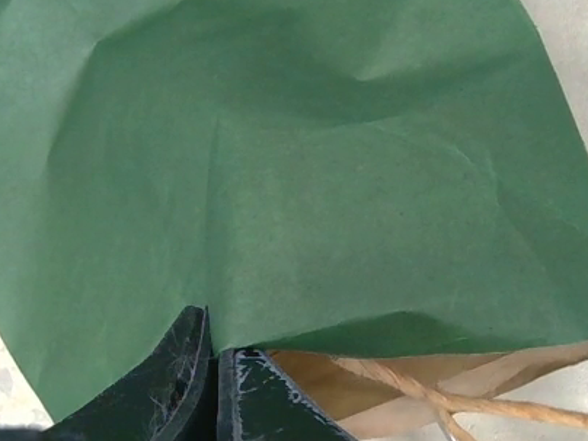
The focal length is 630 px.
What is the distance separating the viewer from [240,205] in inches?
5.45

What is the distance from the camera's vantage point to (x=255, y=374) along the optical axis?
0.100 m

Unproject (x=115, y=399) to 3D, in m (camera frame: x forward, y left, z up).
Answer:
(0.087, 0.025, -0.025)

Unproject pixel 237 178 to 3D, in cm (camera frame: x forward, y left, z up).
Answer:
(14.2, 1.3, 1.0)

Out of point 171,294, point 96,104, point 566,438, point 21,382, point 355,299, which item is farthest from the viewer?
point 21,382

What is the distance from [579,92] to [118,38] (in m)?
0.213

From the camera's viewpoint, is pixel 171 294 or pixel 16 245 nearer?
pixel 171 294

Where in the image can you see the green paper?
(237, 121)

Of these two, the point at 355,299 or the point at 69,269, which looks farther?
the point at 69,269

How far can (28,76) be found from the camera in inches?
7.94

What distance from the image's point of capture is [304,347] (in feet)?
0.424

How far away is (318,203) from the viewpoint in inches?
5.31

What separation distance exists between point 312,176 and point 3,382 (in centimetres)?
32.6

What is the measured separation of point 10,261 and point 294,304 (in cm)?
12.3

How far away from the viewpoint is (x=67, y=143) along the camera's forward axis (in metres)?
0.190

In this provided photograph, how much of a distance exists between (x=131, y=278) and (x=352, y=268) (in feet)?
0.229

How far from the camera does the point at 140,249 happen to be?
0.548ft

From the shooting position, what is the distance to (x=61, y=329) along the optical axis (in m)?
0.189
